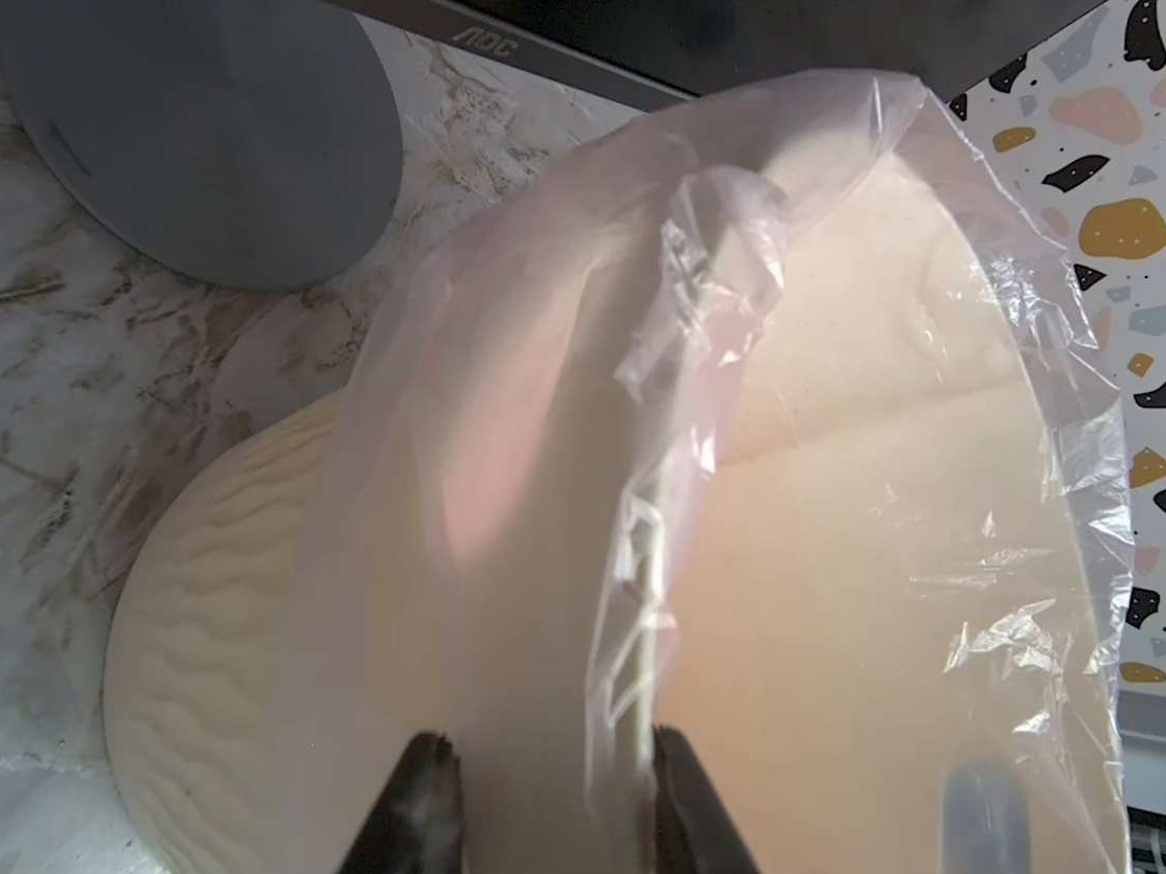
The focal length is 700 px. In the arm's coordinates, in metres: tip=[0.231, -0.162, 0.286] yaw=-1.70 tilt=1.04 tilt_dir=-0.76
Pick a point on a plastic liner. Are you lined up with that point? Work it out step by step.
Plastic liner: at (603, 502)
Spot straight below the gripper: (70, 666)
Error right in the image ≈ -0.014 m (as if seen from straight overhead; perspective puts the point's pixel right of the landing spot)
Error up in the image ≈ 0.029 m
Image right, in the arm's axes = (cos(yaw), sin(yaw)) = (cos(-1.70), sin(-1.70)) = (-0.129, -0.992)
Image up, in the arm's axes = (-sin(yaw), cos(yaw)) = (0.992, -0.129)
Move = error right × image right + error up × image up = -0.014 × (-0.129, -0.992) + 0.029 × (0.992, -0.129) = (0.031, 0.010) m
Goal = tip + move = (0.231, -0.162) + (0.031, 0.010) = (0.262, -0.152) m
Distance to move = √(0.031² + 0.010²) = 0.033 m
Lined up (within 0.02 m)? 0.033 ≥ 0.02, so no
